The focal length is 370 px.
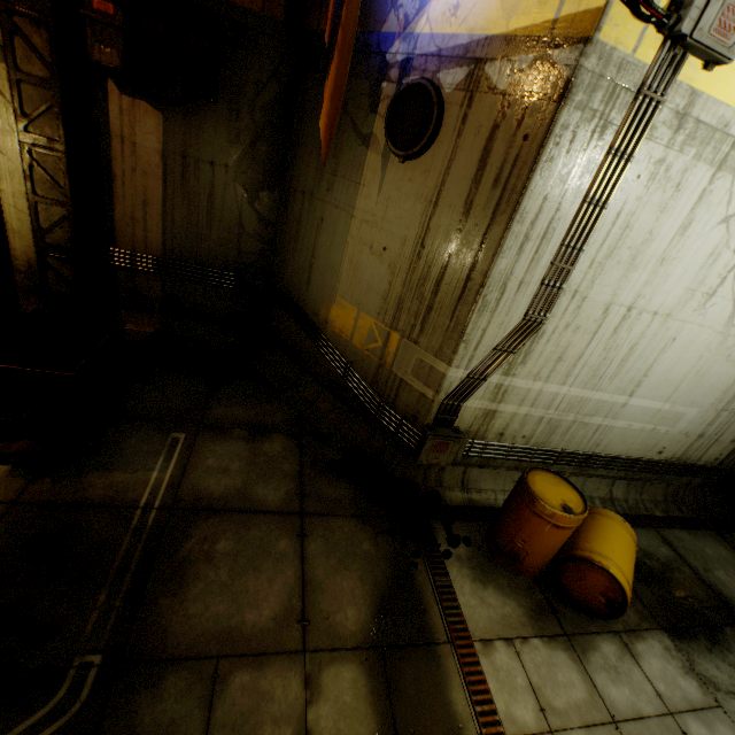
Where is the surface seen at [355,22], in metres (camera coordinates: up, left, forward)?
(3.62, 0.13, 3.85)

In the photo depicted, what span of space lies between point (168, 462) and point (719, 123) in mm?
7207

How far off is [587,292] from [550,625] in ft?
12.9

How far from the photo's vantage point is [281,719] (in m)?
2.95

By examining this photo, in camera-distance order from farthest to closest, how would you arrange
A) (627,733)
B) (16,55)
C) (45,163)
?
1. (45,163)
2. (16,55)
3. (627,733)

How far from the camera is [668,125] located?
11.8ft

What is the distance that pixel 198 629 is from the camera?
331cm

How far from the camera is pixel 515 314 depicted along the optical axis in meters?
4.42

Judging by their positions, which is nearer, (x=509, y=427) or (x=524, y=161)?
(x=524, y=161)

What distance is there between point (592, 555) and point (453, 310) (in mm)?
3316

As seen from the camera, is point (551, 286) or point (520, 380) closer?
point (551, 286)

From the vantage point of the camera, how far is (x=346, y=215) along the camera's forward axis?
214 inches

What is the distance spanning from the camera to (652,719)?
12.1ft

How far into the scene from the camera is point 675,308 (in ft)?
15.7

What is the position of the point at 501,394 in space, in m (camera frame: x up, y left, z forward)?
(-0.37, -1.83, 5.04)

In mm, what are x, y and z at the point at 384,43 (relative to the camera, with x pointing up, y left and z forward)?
(3983, -204, 4512)

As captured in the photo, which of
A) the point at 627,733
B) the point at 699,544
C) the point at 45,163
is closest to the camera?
the point at 627,733

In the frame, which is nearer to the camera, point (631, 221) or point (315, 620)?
point (315, 620)

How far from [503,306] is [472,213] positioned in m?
1.11

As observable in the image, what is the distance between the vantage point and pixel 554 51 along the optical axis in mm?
3342

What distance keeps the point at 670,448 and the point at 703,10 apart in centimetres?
595

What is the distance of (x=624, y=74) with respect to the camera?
3.31m

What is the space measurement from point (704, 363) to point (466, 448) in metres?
3.69
